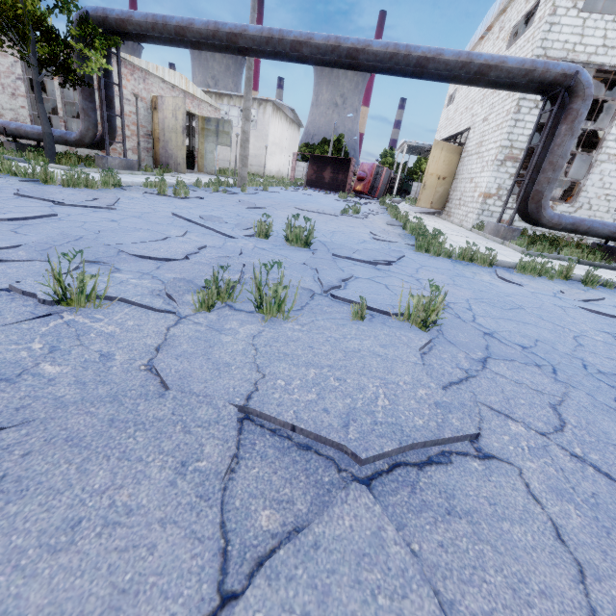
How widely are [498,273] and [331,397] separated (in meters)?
5.10

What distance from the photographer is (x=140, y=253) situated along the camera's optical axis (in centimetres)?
344

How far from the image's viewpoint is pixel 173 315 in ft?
7.64

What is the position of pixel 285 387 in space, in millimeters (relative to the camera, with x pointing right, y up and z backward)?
(-121, -426, -1653)

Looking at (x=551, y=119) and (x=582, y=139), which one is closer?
(x=551, y=119)

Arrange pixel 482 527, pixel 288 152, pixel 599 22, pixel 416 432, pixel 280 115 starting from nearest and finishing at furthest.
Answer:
pixel 482 527 → pixel 416 432 → pixel 599 22 → pixel 280 115 → pixel 288 152

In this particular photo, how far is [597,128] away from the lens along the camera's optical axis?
512 inches

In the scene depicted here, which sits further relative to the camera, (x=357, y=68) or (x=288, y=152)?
(x=288, y=152)

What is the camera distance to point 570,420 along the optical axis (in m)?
1.89

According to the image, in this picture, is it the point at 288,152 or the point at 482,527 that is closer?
the point at 482,527

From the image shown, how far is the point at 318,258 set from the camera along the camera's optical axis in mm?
4520

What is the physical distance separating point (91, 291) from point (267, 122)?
37986 mm

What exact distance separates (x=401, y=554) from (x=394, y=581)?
8cm

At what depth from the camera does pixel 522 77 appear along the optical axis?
30.9ft

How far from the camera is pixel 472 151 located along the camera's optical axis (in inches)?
690

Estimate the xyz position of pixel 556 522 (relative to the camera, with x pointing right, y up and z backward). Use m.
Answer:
(1.00, -0.86, -1.24)

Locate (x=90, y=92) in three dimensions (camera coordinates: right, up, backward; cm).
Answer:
(-832, 825, -1181)

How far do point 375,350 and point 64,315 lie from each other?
2105 mm

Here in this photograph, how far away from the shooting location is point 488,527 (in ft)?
3.85

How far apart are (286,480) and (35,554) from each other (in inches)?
30.2

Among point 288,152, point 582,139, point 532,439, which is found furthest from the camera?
point 288,152

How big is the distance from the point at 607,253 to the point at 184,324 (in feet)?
44.4

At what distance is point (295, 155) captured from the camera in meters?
30.2
